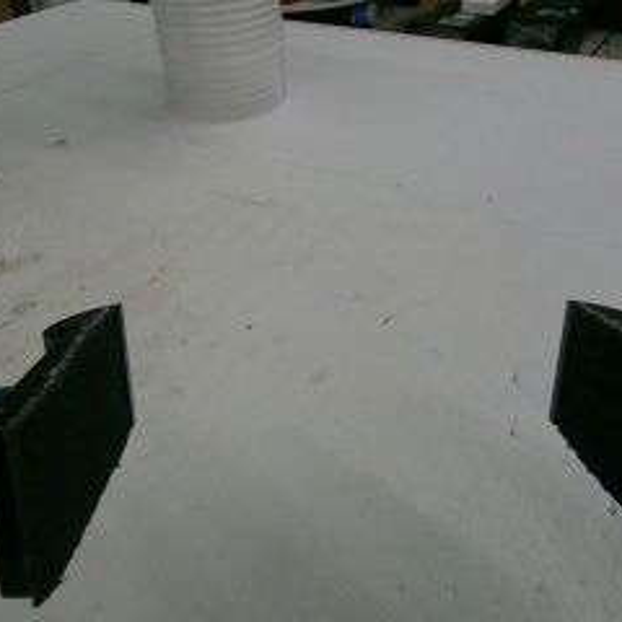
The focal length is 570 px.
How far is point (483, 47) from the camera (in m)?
0.376
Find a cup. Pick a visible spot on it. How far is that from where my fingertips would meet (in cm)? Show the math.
Where the fingertips would meet: pixel (326, 343), depth: about 11.2 cm
Cup: pixel (218, 58), depth: about 29.1 cm
Forward = object depth - fingertip depth = 29.1 - 11.2 = 17.9 cm
Right of the fingertips: about -4.1 cm
Down from the fingertips: about -13.7 cm
Total distance = sqrt(forward^2 + right^2 + down^2) = sqrt(17.9^2 + (-4.1)^2 + (-13.7)^2) = 22.9 cm
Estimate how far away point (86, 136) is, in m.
0.314
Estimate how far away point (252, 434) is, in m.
0.151
